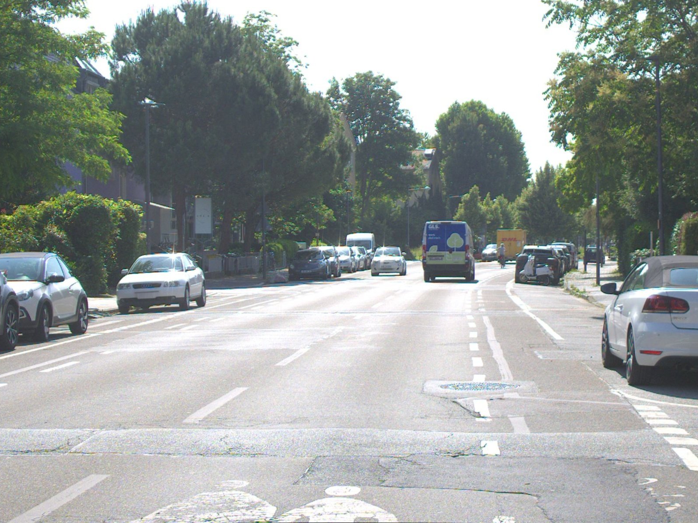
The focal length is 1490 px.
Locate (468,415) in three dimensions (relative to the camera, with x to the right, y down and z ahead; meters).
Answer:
(1.06, 1.36, 13.29)

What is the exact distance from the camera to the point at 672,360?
15337 millimetres

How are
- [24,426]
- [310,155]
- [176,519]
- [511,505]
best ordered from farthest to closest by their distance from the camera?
1. [310,155]
2. [24,426]
3. [511,505]
4. [176,519]

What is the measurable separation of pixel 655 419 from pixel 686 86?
72.4 feet

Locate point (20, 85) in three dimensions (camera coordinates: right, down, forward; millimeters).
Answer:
(-8024, -4277, 36378)

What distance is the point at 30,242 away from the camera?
40.1 metres

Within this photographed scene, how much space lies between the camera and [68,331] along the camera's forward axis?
27.4 m

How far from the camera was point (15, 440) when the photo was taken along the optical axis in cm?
1143

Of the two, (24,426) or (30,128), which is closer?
(24,426)

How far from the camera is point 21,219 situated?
157 feet

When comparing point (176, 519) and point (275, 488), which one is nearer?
point (176, 519)

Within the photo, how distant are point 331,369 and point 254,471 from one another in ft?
26.0

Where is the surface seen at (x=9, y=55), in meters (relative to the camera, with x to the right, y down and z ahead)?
(-8.67, -5.22, 38.04)

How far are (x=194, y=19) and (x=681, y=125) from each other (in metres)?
39.4

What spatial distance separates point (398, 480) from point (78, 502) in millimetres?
2125

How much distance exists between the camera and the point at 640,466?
10.1m

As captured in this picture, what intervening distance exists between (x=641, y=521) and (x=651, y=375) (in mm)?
7641

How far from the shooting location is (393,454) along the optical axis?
34.9 ft

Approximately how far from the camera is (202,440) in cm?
1124

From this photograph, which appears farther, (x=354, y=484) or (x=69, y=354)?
(x=69, y=354)

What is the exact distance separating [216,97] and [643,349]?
51744 mm

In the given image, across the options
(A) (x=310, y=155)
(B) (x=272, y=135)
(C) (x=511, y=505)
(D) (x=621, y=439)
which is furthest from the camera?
(A) (x=310, y=155)

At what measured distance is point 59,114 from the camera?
3577 centimetres
